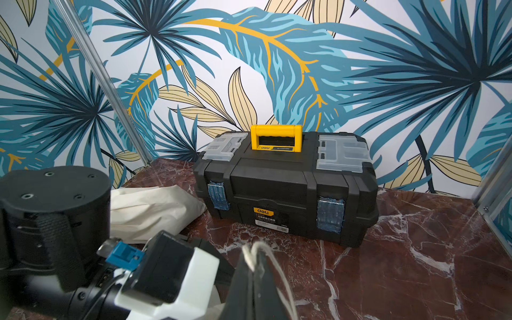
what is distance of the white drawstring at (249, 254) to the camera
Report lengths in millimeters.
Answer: 88 mm
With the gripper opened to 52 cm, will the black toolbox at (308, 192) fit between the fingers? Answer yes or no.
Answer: yes
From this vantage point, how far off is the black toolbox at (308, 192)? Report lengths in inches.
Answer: 13.7 in
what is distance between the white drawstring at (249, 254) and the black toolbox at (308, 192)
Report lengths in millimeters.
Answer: 282 mm
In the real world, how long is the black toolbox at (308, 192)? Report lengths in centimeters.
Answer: 38.6 cm
